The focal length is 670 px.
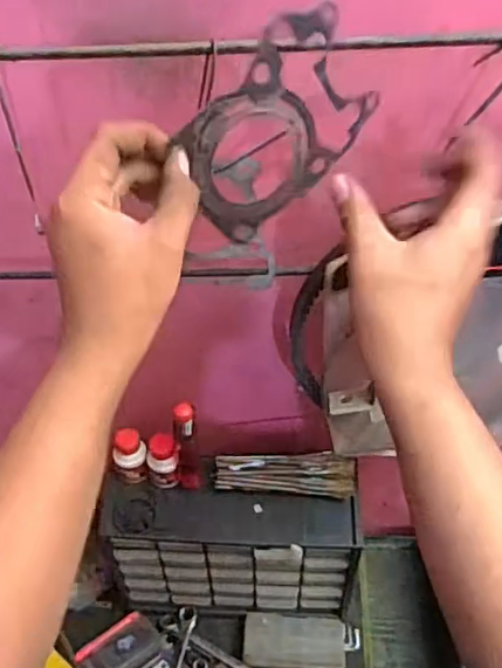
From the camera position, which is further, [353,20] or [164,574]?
[164,574]

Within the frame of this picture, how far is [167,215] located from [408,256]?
0.459 feet

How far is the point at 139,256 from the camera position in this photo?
14.51 inches

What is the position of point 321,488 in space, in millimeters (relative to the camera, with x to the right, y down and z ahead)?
(77, 175, 741)

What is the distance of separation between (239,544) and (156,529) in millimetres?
98

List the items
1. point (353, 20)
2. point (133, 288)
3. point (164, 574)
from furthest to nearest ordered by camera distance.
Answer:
point (164, 574) > point (353, 20) > point (133, 288)

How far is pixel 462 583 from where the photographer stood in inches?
14.81

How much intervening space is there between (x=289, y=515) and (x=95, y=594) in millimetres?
315

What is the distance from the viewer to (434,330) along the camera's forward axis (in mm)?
394

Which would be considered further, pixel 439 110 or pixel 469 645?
pixel 439 110

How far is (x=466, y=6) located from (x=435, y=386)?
0.28 m

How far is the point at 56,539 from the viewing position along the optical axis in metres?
0.36

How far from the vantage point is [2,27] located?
50.7 cm

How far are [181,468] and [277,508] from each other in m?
0.12

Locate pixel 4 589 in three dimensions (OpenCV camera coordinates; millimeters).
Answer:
(-130, 135, 331)

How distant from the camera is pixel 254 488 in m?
0.76

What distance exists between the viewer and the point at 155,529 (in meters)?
0.75

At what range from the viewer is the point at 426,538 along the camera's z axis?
1.307 ft

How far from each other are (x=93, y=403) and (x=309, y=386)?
0.32 metres

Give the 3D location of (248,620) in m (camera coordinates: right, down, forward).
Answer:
(-0.003, 0.372, 0.828)

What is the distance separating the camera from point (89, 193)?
372 millimetres

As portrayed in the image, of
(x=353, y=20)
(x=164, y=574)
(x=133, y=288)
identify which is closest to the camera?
(x=133, y=288)
